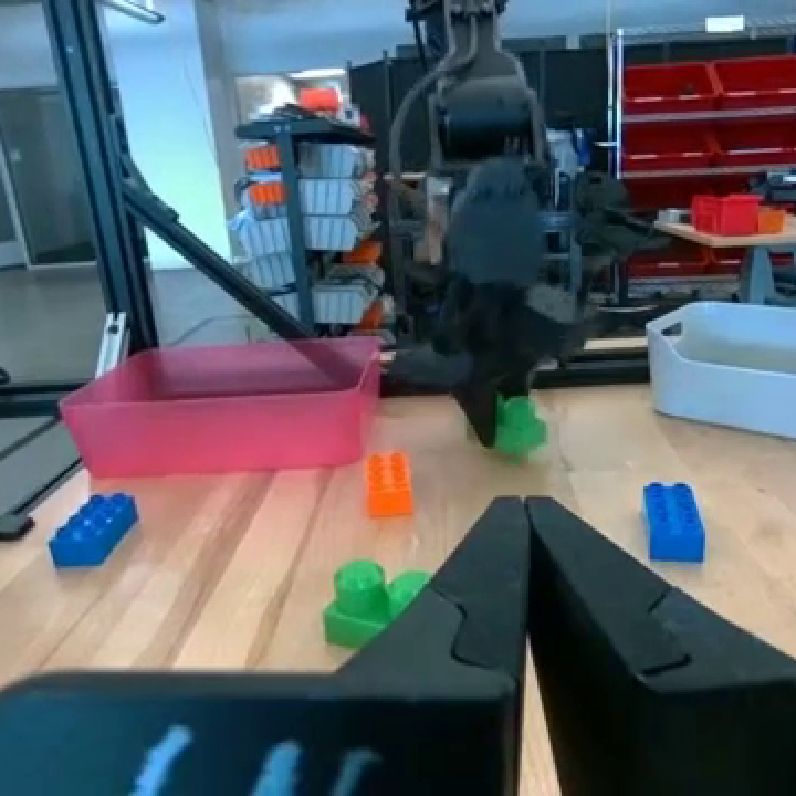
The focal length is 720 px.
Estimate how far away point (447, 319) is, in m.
0.503
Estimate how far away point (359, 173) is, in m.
2.811
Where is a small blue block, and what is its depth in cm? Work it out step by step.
Pixel: (673, 509)
Edge pixels: (646, 522), (702, 522)
Size in the image = 702 - 646 = 56 px
Real size ≈ 3.3 cm
Distance = focal length · real size / size in the image = 720 · 3.3 / 56 = 42.4 cm
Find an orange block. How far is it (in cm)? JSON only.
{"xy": [388, 465], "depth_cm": 53.5}
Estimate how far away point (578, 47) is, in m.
3.984
